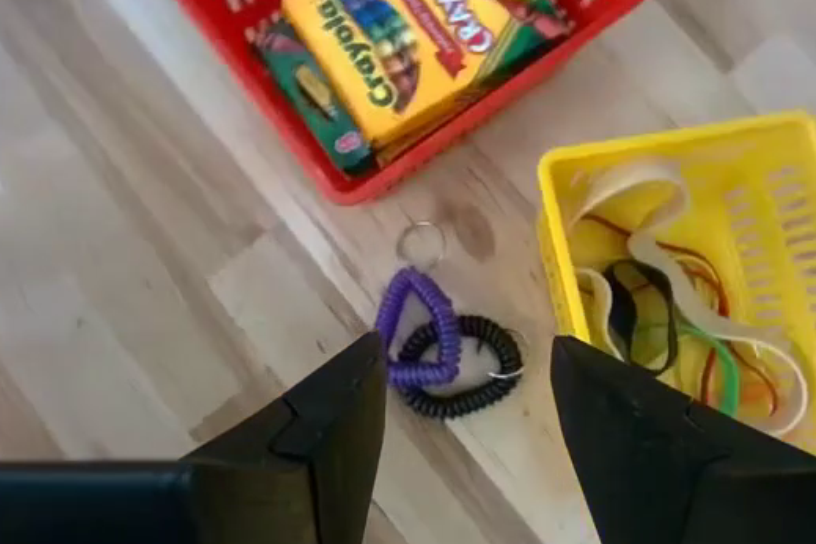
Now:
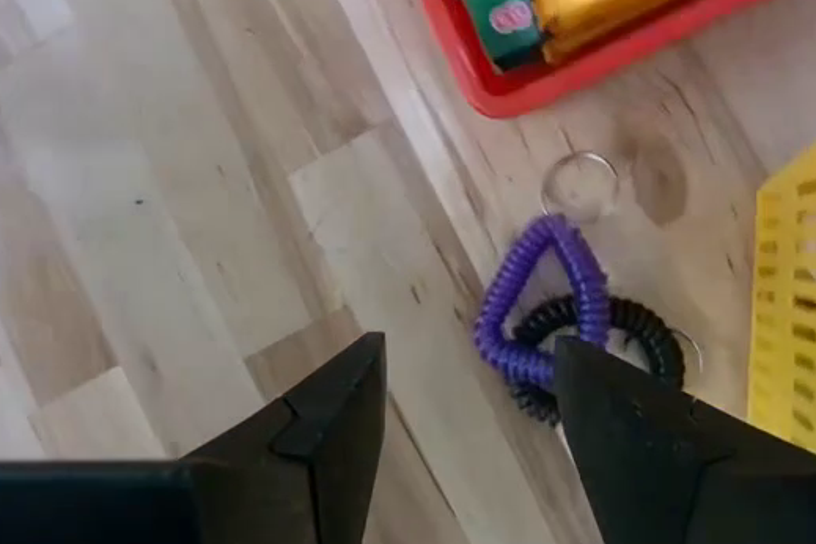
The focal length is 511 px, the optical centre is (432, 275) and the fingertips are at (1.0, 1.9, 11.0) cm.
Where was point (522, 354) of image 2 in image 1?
[412, 369]
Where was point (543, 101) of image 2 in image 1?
[379, 189]
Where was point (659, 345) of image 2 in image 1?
[498, 341]
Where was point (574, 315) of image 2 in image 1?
[436, 334]
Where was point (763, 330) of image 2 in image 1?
[559, 313]
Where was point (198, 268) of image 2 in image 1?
[140, 366]
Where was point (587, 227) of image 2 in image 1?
[431, 271]
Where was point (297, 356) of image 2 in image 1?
[234, 417]
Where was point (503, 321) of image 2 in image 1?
[389, 349]
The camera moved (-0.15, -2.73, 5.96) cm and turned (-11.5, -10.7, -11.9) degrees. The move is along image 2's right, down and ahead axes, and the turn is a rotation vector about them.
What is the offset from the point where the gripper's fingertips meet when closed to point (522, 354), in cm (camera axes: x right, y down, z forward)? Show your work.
Same point in image 1: (412, 369)
Lens distortion: small
Corrected for the turn = (412, 369) rotated by (11.5, 10.7, 11.9) degrees = (499, 270)
Parallax in y = 270 - 354 = -84 px
Pixels from centre = 270 - 275 = -5 px
Depth = (focal length * move down - pixels from centre * move ahead) / parallax = (511 * (-2.73) - (-5) * 5.96) / (-84) = (-1395.03 - (-29.8)) / (-84) = -1365.23 / (-84) = 16.3 cm
Right of the camera = (x - centre x) * depth / focal length = (522 - 432) * 16.3 / 511 = 2.9 cm
Down from the camera = (y - centre y) * depth / focal length = (354 - 275) * 16.3 / 511 = 2.5 cm
Offset = (right, down, depth) - fingertips = (2.9, 2.5, 16.3) - (1.0, 1.9, 11.0) = (1.9, 0.6, 5.3) cm
Between the fingers? no
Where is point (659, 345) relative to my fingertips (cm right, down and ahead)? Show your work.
Same point in image 1: (498, 341)
Lens distortion: small
Corrected for the turn = (498, 341) rotated by (11.5, 10.7, 11.9) degrees = (592, 262)
Parallax in y = 262 - 345 = -83 px
Pixels from centre = 262 - 275 = -13 px
Depth = (focal length * move down - pixels from centre * move ahead) / parallax = (511 * (-2.73) - (-13) * 5.96) / (-83) = (-1395.03 - (-77.48)) / (-83) = -1317.55 / (-83) = 15.9 cm
Right of the camera = (x - centre x) * depth / focal length = (659 - 432) * 15.9 / 511 = 7.1 cm
Down from the camera = (y - centre y) * depth / focal length = (345 - 275) * 15.9 / 511 = 2.2 cm
Offset = (right, down, depth) - fingertips = (7.1, 2.2, 15.9) - (1.0, 1.9, 11.0) = (6.1, 0.3, 4.9) cm
Between the fingers? no
